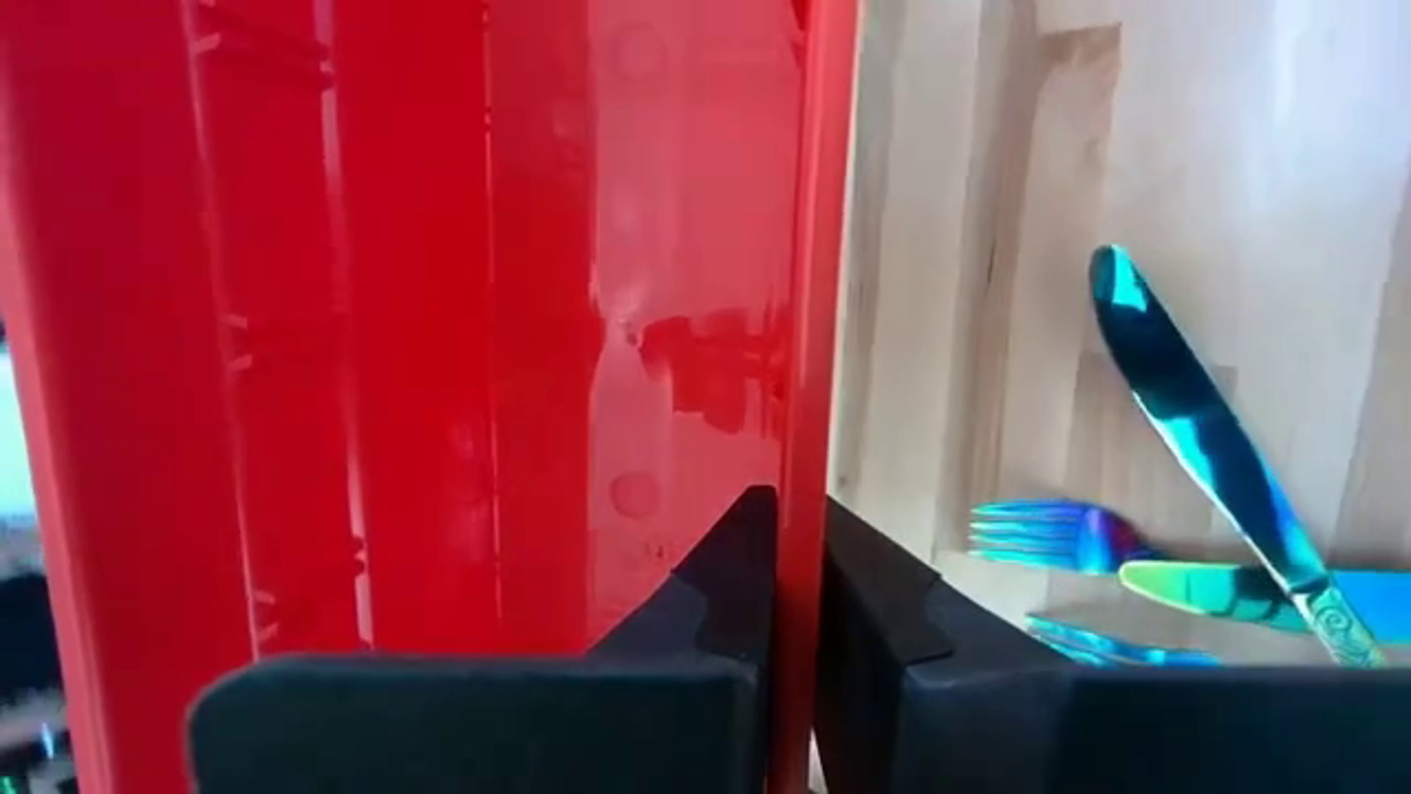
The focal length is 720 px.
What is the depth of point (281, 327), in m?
0.126
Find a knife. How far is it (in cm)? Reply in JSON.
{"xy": [1187, 411], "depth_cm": 21.7}
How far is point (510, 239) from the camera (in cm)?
16.9
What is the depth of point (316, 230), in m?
0.133
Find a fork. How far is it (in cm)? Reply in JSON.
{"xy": [1046, 532], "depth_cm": 25.3}
